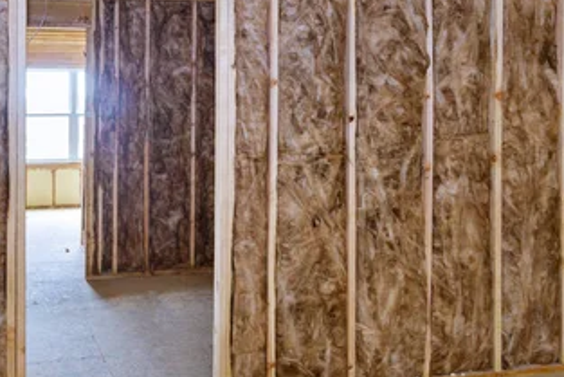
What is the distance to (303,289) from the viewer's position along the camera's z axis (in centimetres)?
394

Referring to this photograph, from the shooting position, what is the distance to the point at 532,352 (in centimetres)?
439

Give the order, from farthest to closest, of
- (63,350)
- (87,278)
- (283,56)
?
(87,278), (63,350), (283,56)

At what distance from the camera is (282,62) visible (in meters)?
3.80

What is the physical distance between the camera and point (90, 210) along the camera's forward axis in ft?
22.5

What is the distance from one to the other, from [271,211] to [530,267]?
5.34ft

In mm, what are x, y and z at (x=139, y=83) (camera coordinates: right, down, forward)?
(-1367, -1003, 6806)

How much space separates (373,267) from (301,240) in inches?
17.6

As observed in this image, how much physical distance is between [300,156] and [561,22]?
5.77 ft

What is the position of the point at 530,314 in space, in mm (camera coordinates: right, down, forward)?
(1446, 728, 4363)

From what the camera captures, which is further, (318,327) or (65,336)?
(65,336)

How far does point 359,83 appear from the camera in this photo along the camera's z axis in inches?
155

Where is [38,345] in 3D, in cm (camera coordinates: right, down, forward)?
(-160, 103, 477)

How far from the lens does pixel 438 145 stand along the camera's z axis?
4.11 meters

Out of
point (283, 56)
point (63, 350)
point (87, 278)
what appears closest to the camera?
point (283, 56)

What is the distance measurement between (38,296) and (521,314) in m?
3.81

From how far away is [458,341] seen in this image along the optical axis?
13.9 ft

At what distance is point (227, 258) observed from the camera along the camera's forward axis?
379cm

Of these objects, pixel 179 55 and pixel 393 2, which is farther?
pixel 179 55

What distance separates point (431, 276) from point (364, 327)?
474 mm

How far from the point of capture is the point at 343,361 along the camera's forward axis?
4035mm

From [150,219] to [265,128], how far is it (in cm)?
343

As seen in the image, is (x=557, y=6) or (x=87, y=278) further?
(x=87, y=278)
